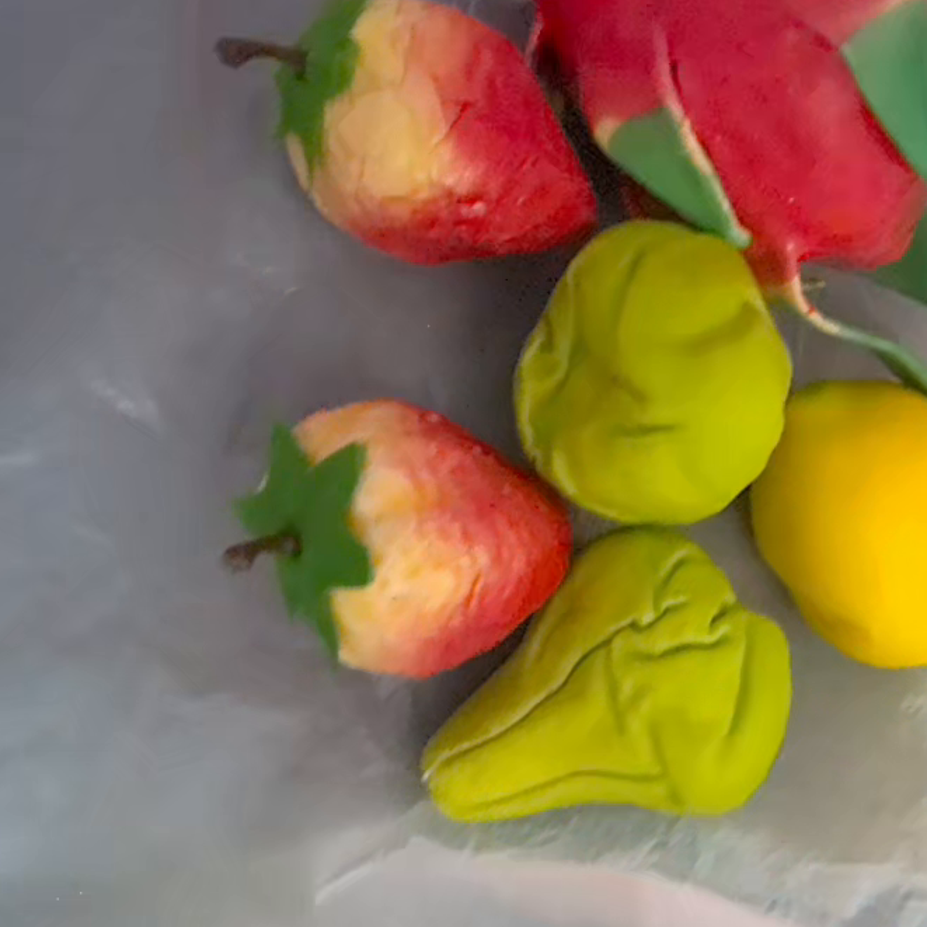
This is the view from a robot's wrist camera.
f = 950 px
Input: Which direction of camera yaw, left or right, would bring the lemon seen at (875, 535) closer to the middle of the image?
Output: Right
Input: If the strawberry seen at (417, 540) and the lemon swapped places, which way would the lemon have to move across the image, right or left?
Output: Left
